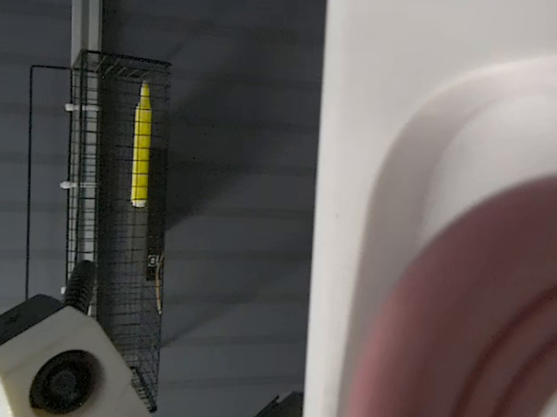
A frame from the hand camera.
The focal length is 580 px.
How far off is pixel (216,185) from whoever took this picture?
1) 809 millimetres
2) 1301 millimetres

1

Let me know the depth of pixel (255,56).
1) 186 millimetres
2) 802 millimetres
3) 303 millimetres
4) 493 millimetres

2

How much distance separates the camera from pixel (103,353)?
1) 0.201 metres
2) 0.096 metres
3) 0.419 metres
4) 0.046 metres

1

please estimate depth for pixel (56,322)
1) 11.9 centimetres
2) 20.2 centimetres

2

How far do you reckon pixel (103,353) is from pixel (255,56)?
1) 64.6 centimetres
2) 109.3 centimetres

1

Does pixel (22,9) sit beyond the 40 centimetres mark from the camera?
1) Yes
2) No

1

